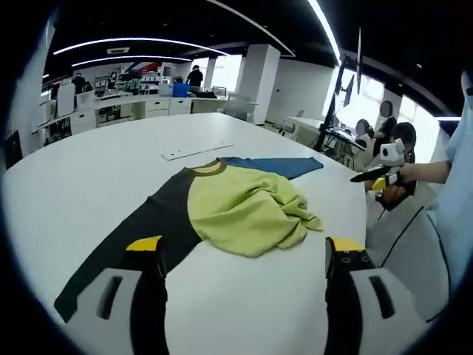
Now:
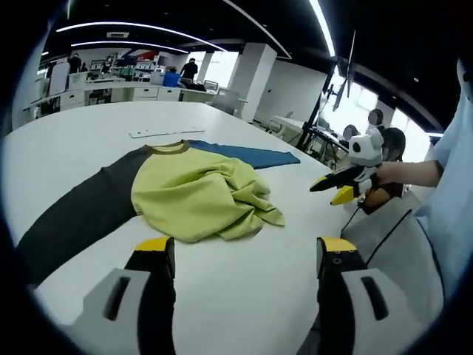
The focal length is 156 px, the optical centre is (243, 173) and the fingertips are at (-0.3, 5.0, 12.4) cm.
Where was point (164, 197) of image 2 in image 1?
[223, 220]
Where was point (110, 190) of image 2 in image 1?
[165, 220]
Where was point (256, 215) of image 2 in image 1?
[302, 225]
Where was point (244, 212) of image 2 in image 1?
[295, 224]
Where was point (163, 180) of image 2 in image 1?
[216, 203]
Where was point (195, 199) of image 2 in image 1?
[251, 219]
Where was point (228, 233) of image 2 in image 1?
[284, 243]
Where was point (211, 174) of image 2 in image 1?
[257, 192]
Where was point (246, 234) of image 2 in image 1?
[297, 242]
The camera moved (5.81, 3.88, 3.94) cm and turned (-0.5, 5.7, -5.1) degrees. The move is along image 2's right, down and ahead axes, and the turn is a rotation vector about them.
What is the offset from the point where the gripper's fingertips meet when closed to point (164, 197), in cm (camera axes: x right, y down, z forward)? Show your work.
In image 1: (223, 220)
Lens distortion: too large to triangulate
Estimated depth ~ 21.8 cm
Right of the camera ~ -12.2 cm
Down from the camera ~ 3.6 cm
From the fingertips = (right, down, depth) - fingertips = (-12.2, 3.6, 21.8) - (-0.3, 5.0, 12.4) = (-11.9, -1.4, 9.4) cm
Between the fingers? no
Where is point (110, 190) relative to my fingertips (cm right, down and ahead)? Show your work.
In image 1: (165, 220)
Lens distortion: too large to triangulate
Estimated depth ~ 19.2 cm
Right of the camera ~ -22.6 cm
Down from the camera ~ 2.8 cm
From the fingertips = (right, down, depth) - fingertips = (-22.6, 2.8, 19.2) - (-0.3, 5.0, 12.4) = (-22.3, -2.2, 6.8) cm
Between the fingers? no
